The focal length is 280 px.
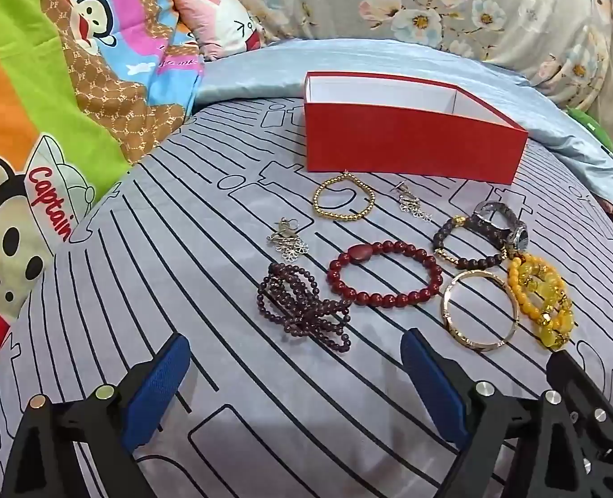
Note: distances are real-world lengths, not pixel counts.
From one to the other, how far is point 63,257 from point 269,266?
0.198m

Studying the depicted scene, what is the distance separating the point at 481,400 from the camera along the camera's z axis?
60mm

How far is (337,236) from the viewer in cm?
18.9

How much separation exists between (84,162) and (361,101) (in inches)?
14.64

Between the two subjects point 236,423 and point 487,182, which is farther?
point 487,182

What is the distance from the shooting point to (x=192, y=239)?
190mm

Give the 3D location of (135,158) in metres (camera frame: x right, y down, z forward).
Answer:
(-0.268, -0.145, 0.360)

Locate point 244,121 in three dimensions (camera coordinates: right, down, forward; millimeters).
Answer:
(-87, -182, 357)

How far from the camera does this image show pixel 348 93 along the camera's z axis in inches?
13.83

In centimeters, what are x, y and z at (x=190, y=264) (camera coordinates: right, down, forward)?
(-7.7, 1.0, 17.3)

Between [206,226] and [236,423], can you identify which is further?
[206,226]

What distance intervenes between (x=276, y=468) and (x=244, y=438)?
0.020 meters

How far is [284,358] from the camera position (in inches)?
5.05

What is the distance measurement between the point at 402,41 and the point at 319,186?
1146 mm

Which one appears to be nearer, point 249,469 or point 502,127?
point 249,469

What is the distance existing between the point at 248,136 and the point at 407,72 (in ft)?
1.439

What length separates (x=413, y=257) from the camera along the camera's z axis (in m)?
0.174

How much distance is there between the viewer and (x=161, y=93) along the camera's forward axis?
397 millimetres

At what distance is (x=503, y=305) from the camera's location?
14.4 cm

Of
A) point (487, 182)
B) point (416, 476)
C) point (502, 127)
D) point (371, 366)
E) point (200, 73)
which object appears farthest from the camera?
point (200, 73)

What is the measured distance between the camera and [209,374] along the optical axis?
12.2cm

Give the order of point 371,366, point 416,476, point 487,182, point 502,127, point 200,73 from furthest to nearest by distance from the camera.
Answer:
point 200,73 → point 487,182 → point 502,127 → point 371,366 → point 416,476

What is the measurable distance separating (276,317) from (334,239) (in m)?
0.070
